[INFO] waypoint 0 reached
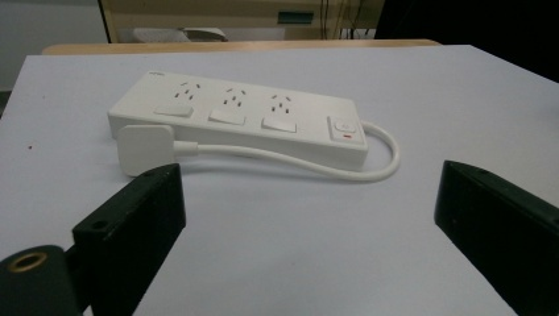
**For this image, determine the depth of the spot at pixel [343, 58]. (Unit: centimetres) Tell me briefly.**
Roughly 46.1 cm from the viewpoint.

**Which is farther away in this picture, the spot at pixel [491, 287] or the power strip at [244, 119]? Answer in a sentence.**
The farther one is the power strip at [244, 119].

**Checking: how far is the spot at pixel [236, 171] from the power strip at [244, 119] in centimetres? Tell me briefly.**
Best guess: 4.6 cm.

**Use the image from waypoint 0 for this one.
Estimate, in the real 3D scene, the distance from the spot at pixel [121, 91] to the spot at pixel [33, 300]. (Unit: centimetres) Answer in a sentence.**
They're about 29.6 cm apart.

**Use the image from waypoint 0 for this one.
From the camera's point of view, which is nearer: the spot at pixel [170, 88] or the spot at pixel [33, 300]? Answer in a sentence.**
The spot at pixel [33, 300] sits closer.

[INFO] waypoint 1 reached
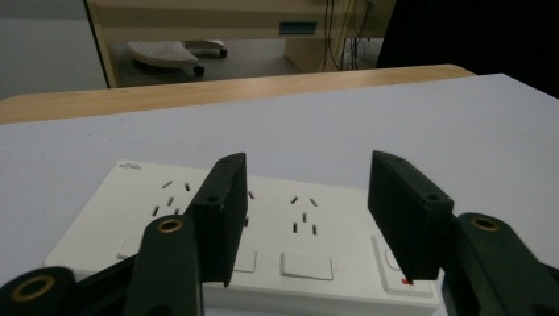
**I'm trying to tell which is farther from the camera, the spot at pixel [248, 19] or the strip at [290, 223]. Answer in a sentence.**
I think the spot at pixel [248, 19].

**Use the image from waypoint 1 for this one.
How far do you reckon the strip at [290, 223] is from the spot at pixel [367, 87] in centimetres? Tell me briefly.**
Estimated: 30.7 cm.

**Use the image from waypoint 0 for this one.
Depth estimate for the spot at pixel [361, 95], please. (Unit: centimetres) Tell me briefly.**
Maybe 36.8 cm.

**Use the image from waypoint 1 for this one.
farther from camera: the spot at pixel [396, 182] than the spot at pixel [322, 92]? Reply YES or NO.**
NO.

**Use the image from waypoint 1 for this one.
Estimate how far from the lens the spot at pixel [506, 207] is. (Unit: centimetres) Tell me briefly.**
26.4 cm, roughly.

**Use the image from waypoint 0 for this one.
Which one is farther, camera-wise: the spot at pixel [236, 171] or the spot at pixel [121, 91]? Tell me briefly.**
The spot at pixel [121, 91].

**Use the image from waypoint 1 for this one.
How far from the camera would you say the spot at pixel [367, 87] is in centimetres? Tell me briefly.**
Roughly 42.5 cm.

